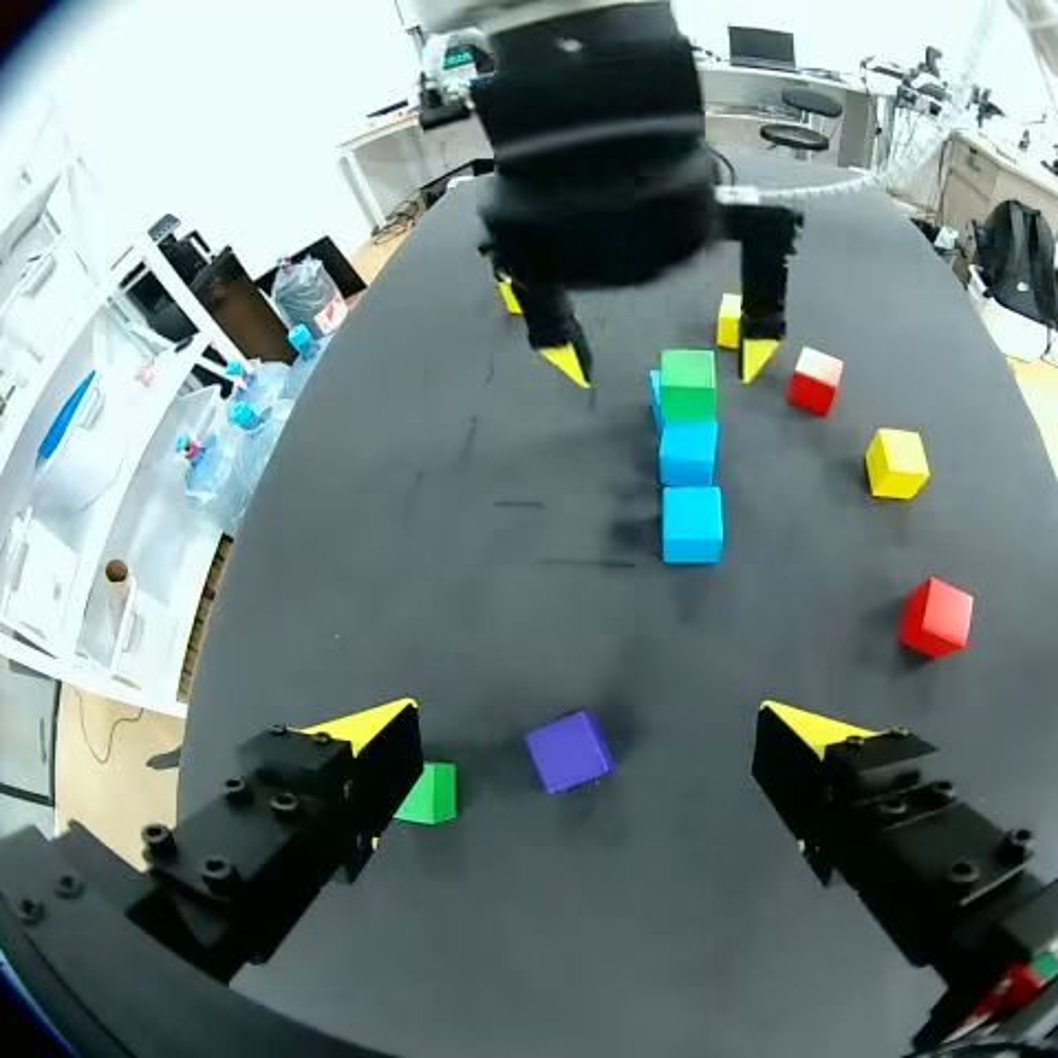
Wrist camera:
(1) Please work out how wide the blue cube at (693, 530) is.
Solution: 2.9 centimeters.
